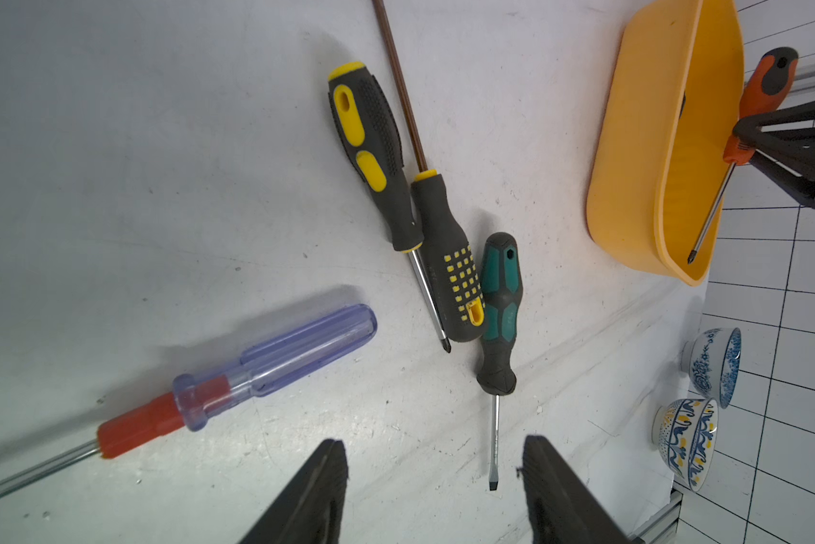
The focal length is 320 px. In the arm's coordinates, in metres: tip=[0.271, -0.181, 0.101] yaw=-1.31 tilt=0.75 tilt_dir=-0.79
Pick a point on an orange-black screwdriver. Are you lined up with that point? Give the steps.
Orange-black screwdriver: at (769, 84)
Spot straight below the gripper: (328, 368)
Error right in the image ~ 0.342 m
Error up in the image ~ 0.166 m
Image right, in the arm's axes = (cos(yaw), sin(yaw)) = (cos(-1.31), sin(-1.31)) = (0.258, -0.966)
Image up, in the arm's axes = (-sin(yaw), cos(yaw)) = (0.966, 0.258)
Move = error right * image right + error up * image up = 0.342 * (0.258, -0.966) + 0.166 * (0.966, 0.258) = (0.249, -0.288) m
New position = tip + move = (0.271, -0.181) + (0.249, -0.288) = (0.520, -0.469) m
Distance to move = sqrt(0.249**2 + (-0.288)**2) = 0.381 m
Lined up (within 0.02 m)? 0.381 >= 0.02, so no
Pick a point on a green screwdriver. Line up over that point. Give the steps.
Green screwdriver: at (501, 282)
Spot straight below the gripper: (328, 368)
Error right in the image ~ 0.105 m
Error up in the image ~ 0.028 m
Image right, in the arm's axes = (cos(yaw), sin(yaw)) = (cos(-1.31), sin(-1.31)) = (0.258, -0.966)
Image up, in the arm's axes = (-sin(yaw), cos(yaw)) = (0.966, 0.258)
Move = error right * image right + error up * image up = 0.105 * (0.258, -0.966) + 0.028 * (0.966, 0.258) = (0.054, -0.094) m
New position = tip + move = (0.271, -0.181) + (0.054, -0.094) = (0.325, -0.275) m
Distance to move = sqrt(0.054**2 + (-0.094)**2) = 0.108 m
Lined up before moving (within 0.02 m)? 0.108 >= 0.02, so no
